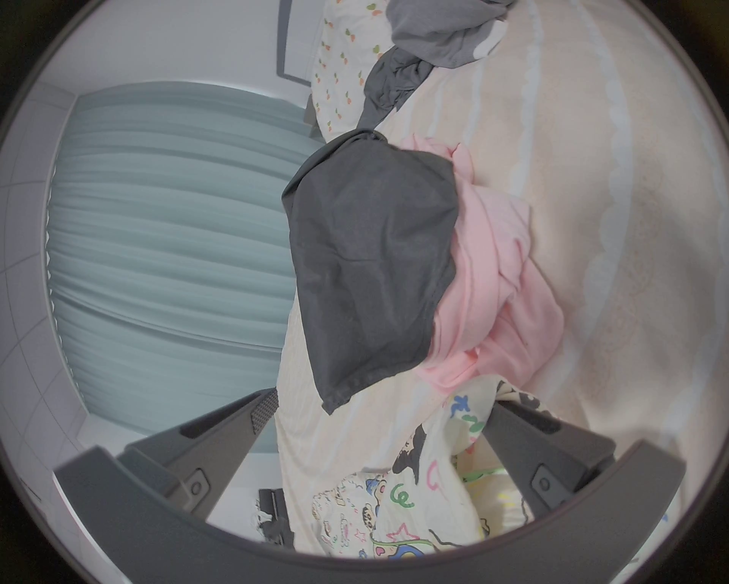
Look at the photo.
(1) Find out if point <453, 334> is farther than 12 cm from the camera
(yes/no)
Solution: No.
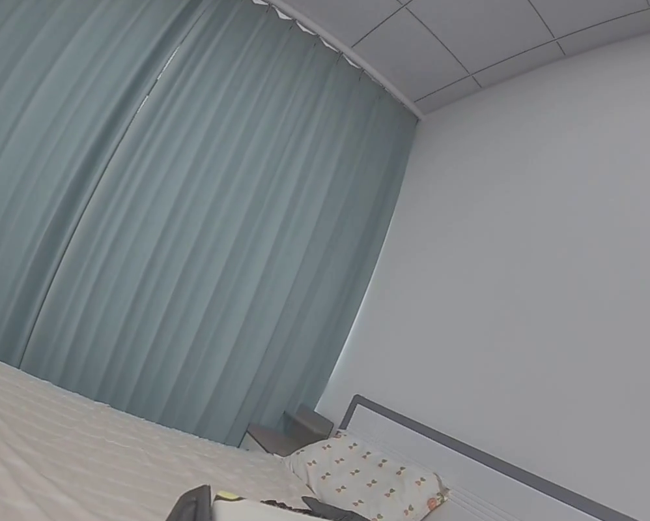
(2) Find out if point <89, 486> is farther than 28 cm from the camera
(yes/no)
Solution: Yes.
